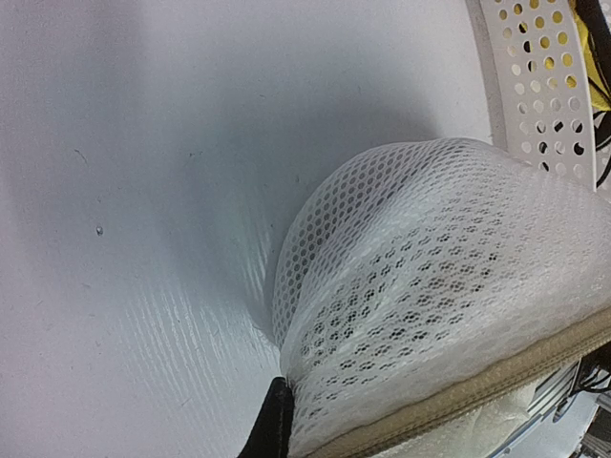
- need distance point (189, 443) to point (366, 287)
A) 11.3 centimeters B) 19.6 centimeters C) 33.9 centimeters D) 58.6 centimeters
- B)
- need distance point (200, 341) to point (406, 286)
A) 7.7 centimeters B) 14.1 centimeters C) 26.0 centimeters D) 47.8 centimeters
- B)
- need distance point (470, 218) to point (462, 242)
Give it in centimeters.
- 1.0 centimeters
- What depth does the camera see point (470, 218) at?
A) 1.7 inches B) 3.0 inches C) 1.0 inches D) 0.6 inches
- B)
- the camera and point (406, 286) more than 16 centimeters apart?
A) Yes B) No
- B)
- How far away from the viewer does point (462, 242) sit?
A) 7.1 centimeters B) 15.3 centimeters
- A)
